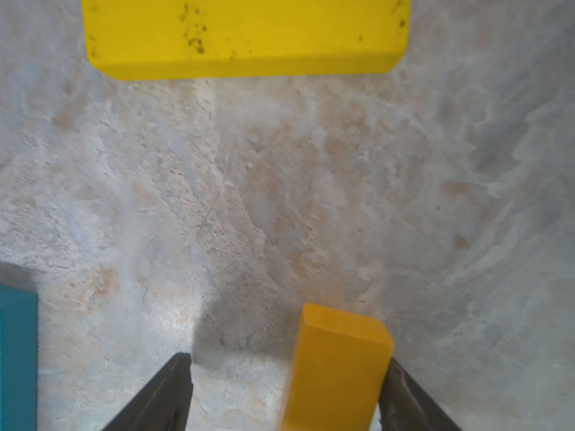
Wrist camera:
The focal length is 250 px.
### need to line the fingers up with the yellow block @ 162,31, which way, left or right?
left

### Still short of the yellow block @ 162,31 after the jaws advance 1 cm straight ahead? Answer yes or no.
yes

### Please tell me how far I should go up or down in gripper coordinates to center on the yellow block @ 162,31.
up 10.1 cm

